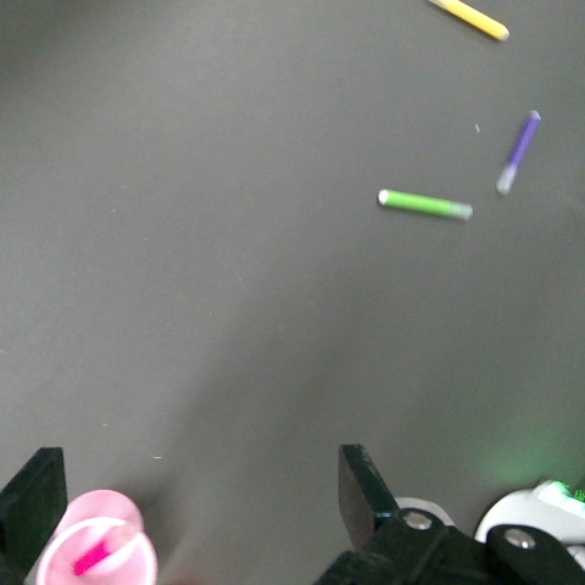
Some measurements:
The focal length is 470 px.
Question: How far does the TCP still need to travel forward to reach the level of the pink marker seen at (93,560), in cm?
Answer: 23.4 cm

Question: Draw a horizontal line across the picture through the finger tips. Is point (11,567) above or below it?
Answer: below

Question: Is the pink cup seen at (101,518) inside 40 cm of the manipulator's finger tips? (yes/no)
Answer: yes

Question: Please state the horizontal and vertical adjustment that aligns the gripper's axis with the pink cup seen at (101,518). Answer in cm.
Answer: 9.8 cm to the left, 13.8 cm down

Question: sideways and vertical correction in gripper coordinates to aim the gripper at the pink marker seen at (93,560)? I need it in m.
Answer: 0.113 m to the left, 0.191 m down

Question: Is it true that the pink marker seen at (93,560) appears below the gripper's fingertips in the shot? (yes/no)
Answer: yes

